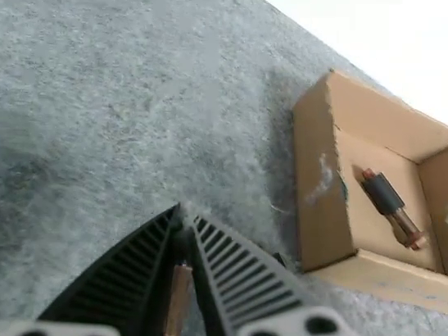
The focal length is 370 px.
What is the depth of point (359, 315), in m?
0.25
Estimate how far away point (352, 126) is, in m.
0.34
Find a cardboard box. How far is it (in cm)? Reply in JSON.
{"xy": [316, 178], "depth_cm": 26.1}
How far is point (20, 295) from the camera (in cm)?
17.1
